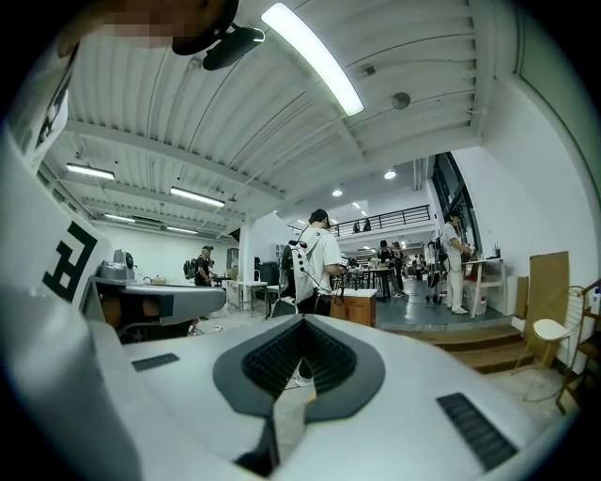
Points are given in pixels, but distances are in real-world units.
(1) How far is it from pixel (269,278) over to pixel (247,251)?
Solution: about 1.01 m
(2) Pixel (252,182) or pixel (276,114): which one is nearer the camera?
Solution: pixel (276,114)
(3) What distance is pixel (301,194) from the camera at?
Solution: about 2.94 m
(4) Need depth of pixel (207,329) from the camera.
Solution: about 2.04 m
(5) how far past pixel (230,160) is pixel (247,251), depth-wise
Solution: about 1.88 m
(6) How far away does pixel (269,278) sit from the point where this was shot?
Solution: about 3.76 m
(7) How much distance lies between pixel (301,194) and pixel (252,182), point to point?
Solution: about 1.06 m
